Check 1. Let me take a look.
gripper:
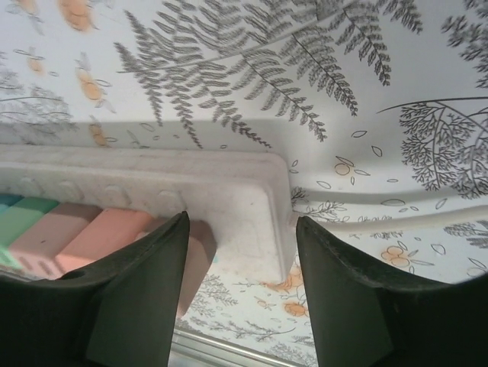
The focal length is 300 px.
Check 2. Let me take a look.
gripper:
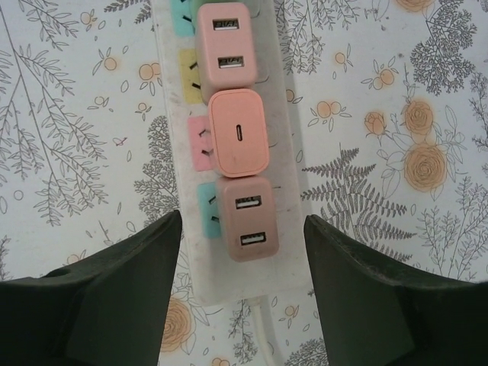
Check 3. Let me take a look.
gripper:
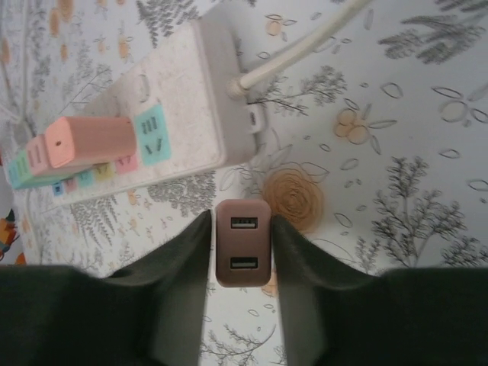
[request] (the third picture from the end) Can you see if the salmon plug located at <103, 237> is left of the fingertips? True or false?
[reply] True.
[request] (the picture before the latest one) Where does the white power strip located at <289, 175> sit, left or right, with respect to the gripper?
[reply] Right.
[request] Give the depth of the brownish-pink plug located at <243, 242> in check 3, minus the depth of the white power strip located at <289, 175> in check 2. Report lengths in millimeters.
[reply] -63 mm.
